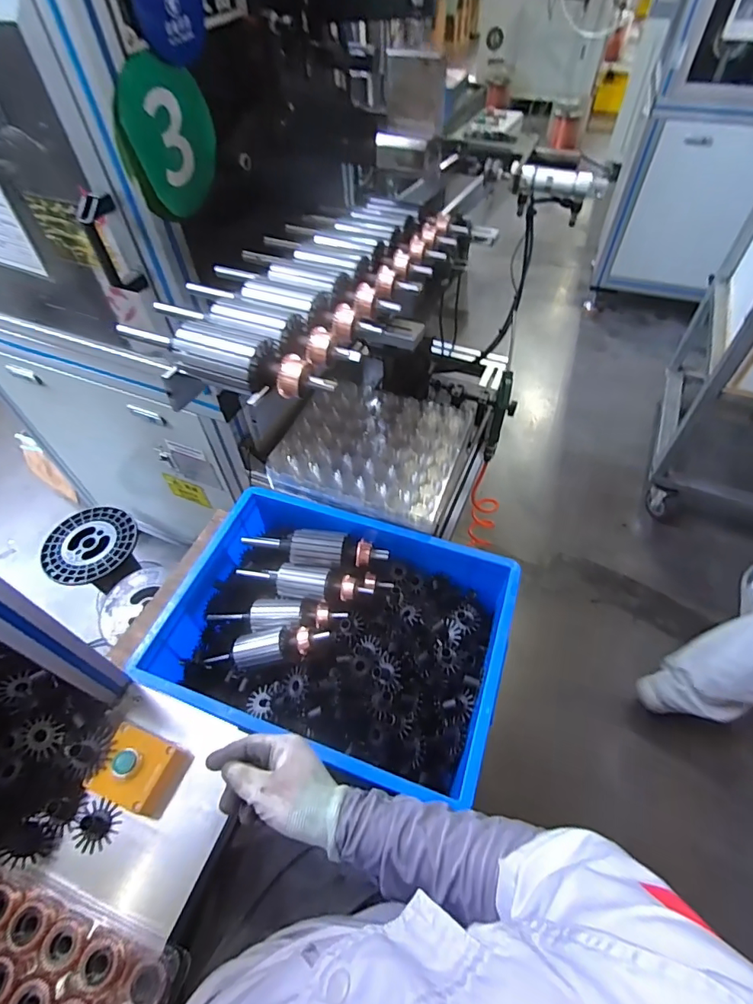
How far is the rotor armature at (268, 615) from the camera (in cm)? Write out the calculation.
Opposite edges: (207, 621), (348, 613)
Physical span ~ 22.6 cm
Span in the image = sqrt((348 - 207)**2 + (621 - 613)**2) = 141 px
Focal length ~ 480 px
Depth = focal length * physical span / span in the image = 480 * 22.6 / 141 = 76.9 cm
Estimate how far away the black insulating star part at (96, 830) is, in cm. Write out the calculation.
Opposite edges: (93, 799), (93, 853)
Physical span ~ 6.0 cm
Span in the image = 853 - 799 = 54 px
Depth = focal length * physical span / span in the image = 480 * 6.0 / 54 = 53.3 cm
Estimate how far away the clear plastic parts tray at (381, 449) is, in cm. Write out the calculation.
Opposite edges: (292, 425), (459, 473)
Physical span ~ 31.2 cm
Span in the image = sqrt((459 - 292)**2 + (473 - 425)**2) = 174 px
Depth = focal length * physical span / span in the image = 480 * 31.2 / 174 = 86.1 cm
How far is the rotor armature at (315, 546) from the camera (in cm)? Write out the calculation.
Opposite edges: (242, 543), (389, 552)
Physical span ~ 23.1 cm
Span in the image = sqrt((389 - 242)**2 + (552 - 543)**2) = 147 px
Depth = focal length * physical span / span in the image = 480 * 23.1 / 147 = 75.4 cm
